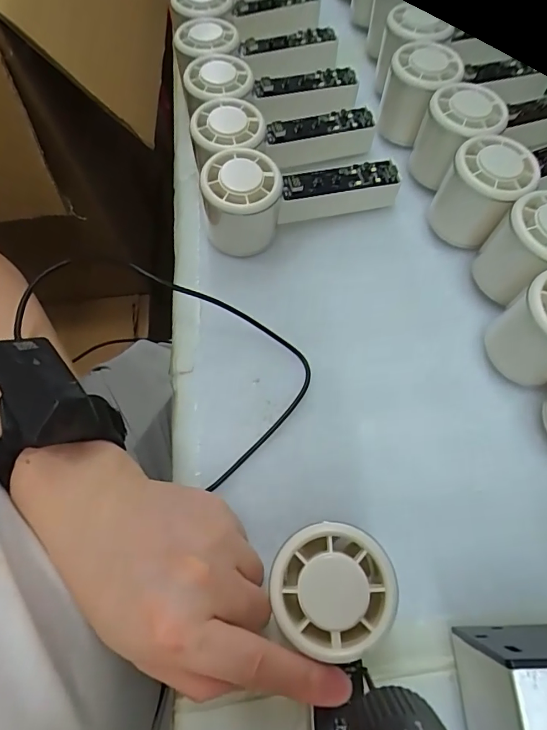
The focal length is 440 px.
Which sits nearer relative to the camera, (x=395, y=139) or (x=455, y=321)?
(x=455, y=321)

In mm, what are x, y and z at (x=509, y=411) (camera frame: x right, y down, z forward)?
(153, 30, 288)

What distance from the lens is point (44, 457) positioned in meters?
0.232

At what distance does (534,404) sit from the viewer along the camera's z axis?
286 millimetres

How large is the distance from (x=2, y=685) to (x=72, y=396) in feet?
0.405

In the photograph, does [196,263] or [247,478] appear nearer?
[247,478]

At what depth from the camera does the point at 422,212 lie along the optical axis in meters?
0.357

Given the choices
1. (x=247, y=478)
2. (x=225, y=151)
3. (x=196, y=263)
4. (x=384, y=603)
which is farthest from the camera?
(x=196, y=263)

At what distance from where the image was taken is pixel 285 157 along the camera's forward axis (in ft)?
1.188

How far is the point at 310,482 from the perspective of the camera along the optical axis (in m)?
0.282

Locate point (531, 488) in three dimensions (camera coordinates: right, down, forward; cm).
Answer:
(15.5, 7.4, 26.6)

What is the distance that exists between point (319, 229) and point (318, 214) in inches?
0.45

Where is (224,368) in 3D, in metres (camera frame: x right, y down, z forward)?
(-0.034, 0.003, 0.310)

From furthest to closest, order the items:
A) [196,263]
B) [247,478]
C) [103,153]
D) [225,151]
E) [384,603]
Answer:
[103,153] → [196,263] → [225,151] → [247,478] → [384,603]

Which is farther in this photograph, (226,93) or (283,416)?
(226,93)

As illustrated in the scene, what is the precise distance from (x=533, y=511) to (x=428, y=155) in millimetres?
267

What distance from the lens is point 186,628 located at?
18.2 cm

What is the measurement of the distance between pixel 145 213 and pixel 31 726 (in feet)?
1.837

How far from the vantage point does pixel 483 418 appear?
0.288 m

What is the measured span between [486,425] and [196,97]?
324mm

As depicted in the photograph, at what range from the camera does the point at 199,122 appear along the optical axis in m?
0.337

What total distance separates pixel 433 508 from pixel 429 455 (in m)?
0.032

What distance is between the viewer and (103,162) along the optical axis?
506 mm
